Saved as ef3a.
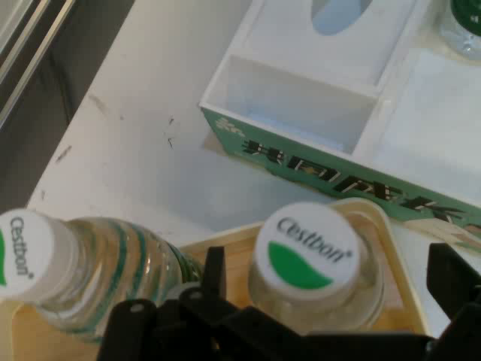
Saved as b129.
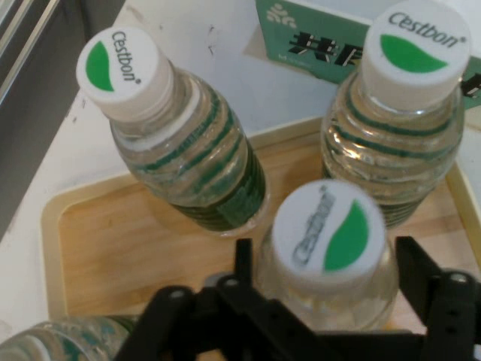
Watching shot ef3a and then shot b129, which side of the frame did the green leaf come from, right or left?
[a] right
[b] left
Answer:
b
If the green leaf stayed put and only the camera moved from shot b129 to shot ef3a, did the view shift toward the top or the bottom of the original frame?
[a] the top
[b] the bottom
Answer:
a
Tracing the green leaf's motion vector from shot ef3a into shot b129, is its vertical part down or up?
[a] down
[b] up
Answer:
b
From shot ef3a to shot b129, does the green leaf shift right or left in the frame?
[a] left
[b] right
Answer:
b
